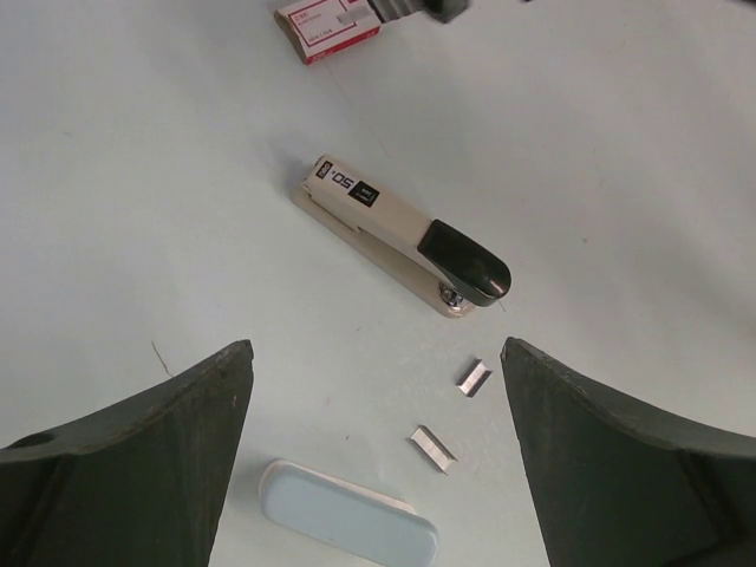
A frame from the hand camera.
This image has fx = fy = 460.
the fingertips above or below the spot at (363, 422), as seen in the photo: Above
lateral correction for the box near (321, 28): Left
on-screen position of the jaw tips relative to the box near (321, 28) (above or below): Below
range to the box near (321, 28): 321mm
